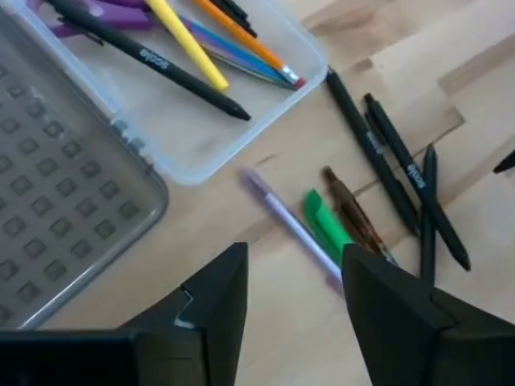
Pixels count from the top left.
**Making a two-panel strip of the brown pen near (360, 226) and the lilac pen near (259, 188) arranged as they are in the photo, which panel goes on the left, the brown pen near (360, 226) or the lilac pen near (259, 188)?
A) the lilac pen B) the brown pen**
A

**Sweeping across the image from its left edge, which of the lilac pen near (259, 188) or the brown pen near (360, 226) would the gripper draw level with first?
A) the lilac pen B) the brown pen**
A

